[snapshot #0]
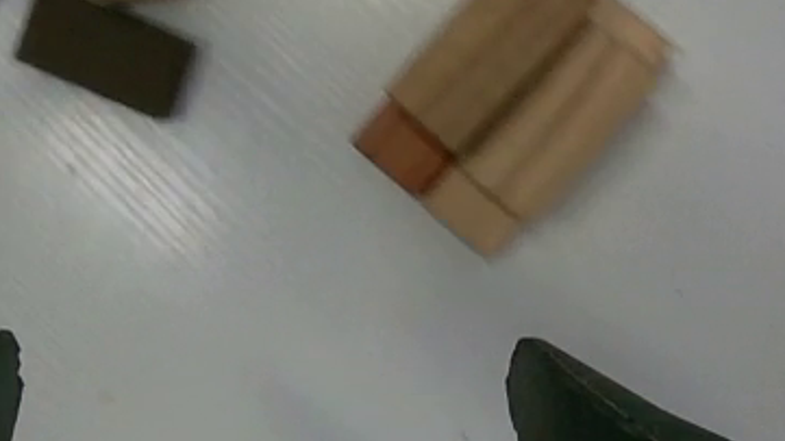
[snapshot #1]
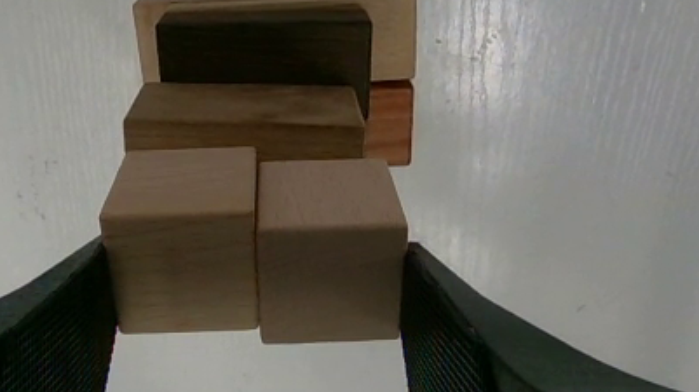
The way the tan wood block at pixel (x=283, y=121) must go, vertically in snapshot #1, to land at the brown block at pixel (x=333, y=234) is down.
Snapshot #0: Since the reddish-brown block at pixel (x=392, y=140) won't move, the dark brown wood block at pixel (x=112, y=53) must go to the right in the image to meet it.
